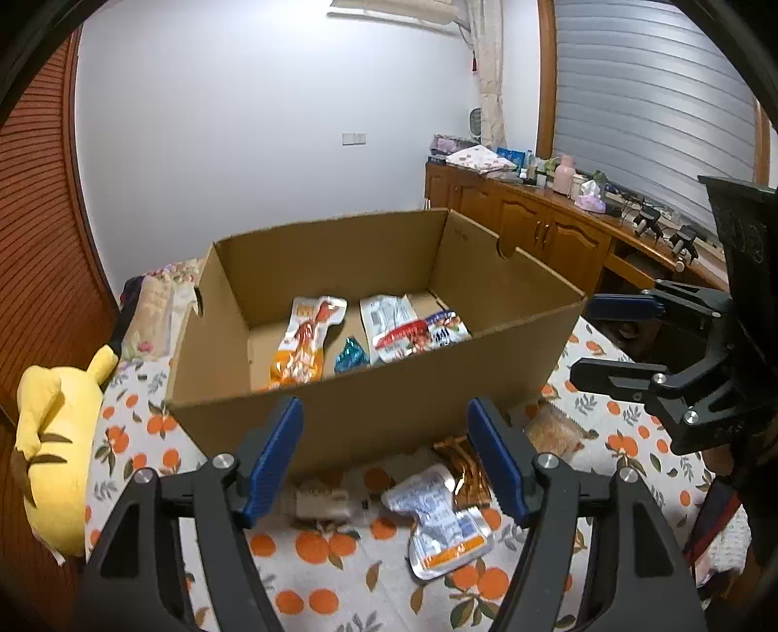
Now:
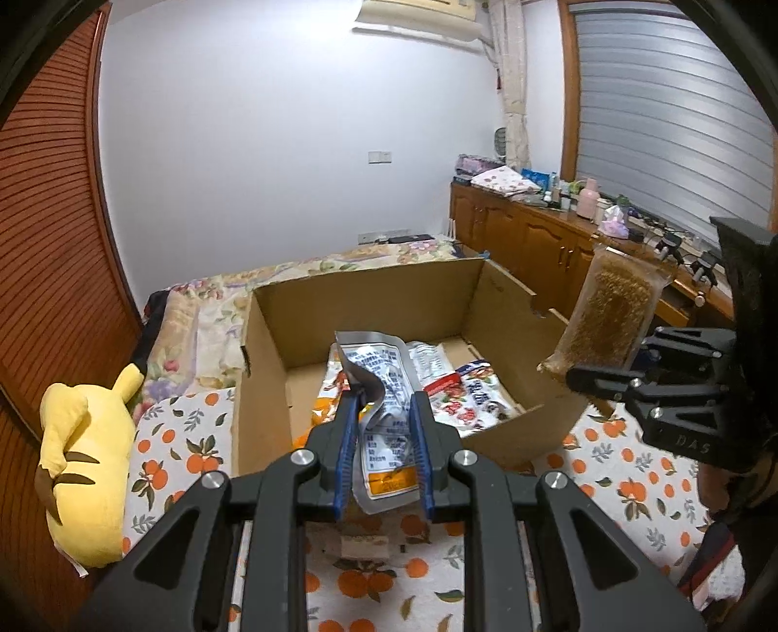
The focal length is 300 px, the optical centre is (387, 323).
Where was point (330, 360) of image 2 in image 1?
[293, 314]
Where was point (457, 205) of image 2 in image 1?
[432, 185]
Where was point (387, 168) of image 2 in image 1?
[361, 150]
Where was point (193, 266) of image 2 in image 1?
[170, 255]
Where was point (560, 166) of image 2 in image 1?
[536, 144]
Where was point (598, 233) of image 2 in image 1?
[575, 207]
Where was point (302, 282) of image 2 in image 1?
[263, 234]
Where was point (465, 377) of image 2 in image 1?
[431, 326]
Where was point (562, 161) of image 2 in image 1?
[538, 140]
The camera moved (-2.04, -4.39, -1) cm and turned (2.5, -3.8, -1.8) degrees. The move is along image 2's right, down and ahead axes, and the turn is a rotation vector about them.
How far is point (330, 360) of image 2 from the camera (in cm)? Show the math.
Match in image 1: (293, 314)
Lens distortion: small
With the camera's turn undone = (293, 314) rotated by (-2.5, 3.8, 1.8) degrees = (315, 325)
Disparity in y = 325 − 360 = -35 px
Pixels from centre = 325 − 323 = 2 px
Depth = (focal length × move down − pixels from centre × move ahead) / disparity = (300 × (-4.39) − 2 × (-1)) / (-35) = (-1317 − (-2)) / (-35) = -1315 / (-35) = 37.6 cm
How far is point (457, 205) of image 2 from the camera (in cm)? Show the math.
Match in image 1: (432, 185)
Lens distortion: too large to triangulate
Depth ≈ 211.2 cm
